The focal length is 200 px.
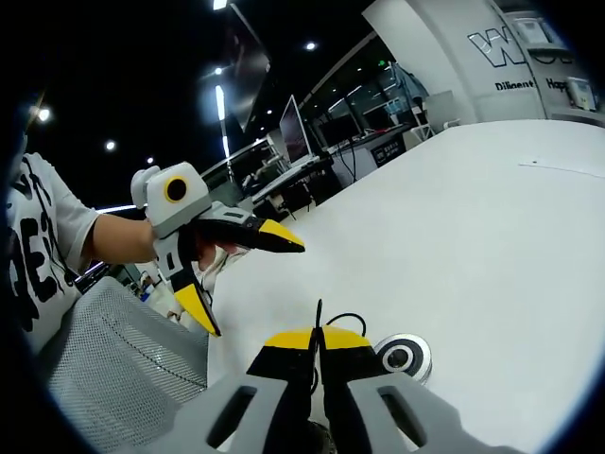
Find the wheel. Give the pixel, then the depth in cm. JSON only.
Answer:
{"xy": [406, 355], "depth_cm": 9.4}

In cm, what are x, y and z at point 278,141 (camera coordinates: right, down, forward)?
(-81.2, -228.4, 462.2)

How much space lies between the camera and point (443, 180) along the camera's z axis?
0.311 metres

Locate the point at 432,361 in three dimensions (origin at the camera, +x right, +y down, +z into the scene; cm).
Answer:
(8.0, 8.5, 9.3)

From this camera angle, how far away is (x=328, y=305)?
0.199 metres

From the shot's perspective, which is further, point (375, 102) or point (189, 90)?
point (375, 102)

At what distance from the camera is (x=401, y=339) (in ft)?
0.346

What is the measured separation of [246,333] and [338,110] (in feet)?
15.155

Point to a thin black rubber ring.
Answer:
(342, 323)

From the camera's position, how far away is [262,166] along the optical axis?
3.656 meters

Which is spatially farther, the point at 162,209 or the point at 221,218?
the point at 221,218

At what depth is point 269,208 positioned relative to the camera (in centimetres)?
358.7

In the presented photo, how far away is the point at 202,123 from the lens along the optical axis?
2.991m

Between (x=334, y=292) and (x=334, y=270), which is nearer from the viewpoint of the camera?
(x=334, y=292)

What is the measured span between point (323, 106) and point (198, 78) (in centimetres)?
294.0

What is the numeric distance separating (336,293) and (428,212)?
17.6cm

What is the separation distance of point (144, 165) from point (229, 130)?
204.1cm

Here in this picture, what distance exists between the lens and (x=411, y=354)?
93 mm

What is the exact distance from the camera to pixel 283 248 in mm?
190
